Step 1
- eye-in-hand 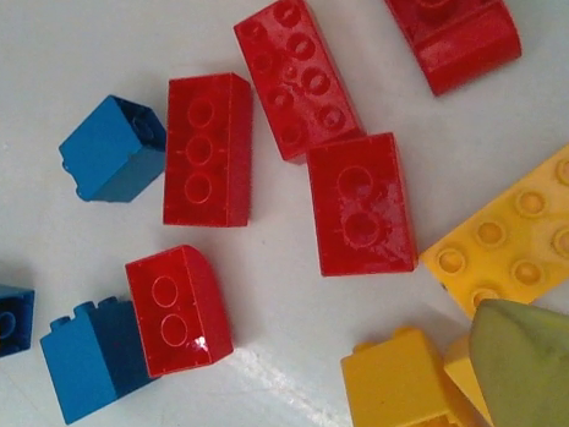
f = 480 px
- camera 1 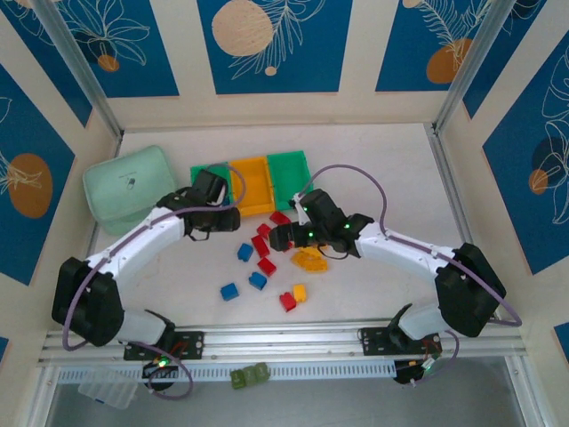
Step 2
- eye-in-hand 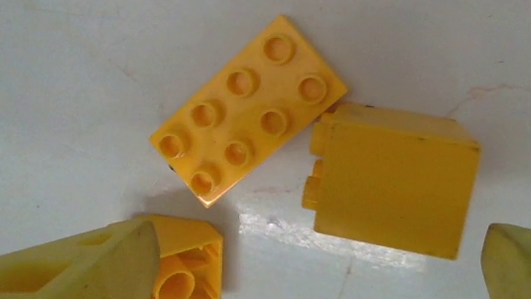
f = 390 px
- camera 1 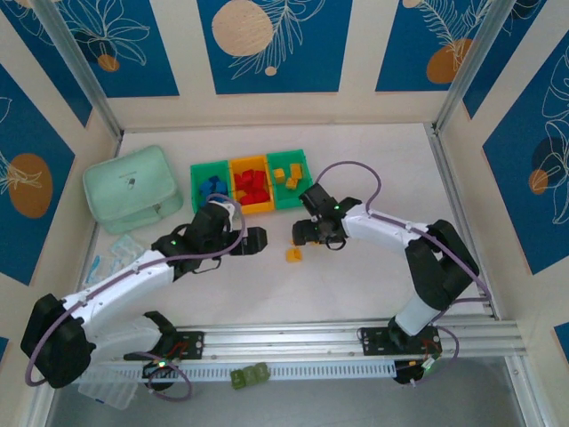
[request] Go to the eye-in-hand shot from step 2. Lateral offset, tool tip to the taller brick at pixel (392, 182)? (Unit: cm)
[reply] right 2
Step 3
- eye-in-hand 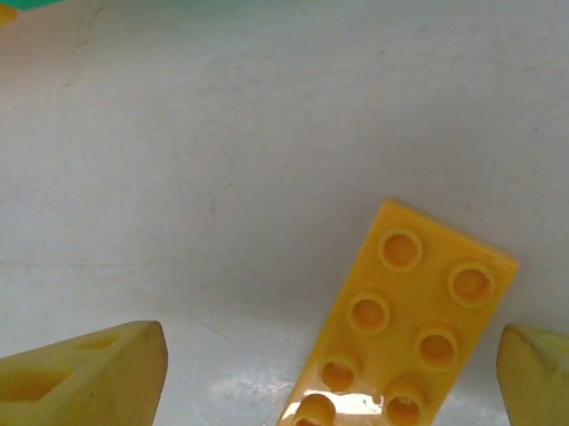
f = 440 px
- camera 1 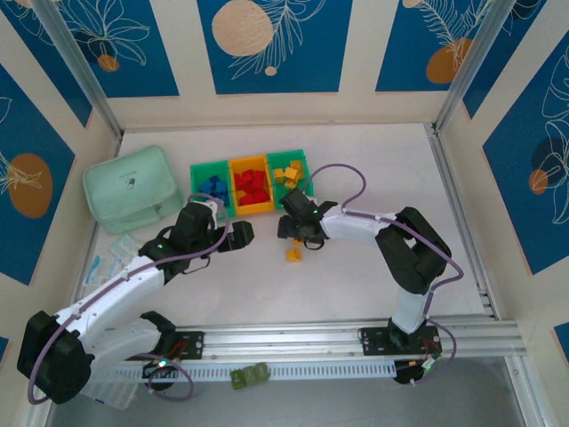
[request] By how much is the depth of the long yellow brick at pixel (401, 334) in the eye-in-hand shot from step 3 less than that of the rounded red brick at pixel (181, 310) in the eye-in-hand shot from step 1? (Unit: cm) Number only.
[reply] 10
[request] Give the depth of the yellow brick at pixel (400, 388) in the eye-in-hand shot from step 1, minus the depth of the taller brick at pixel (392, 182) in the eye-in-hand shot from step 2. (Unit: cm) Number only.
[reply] 5
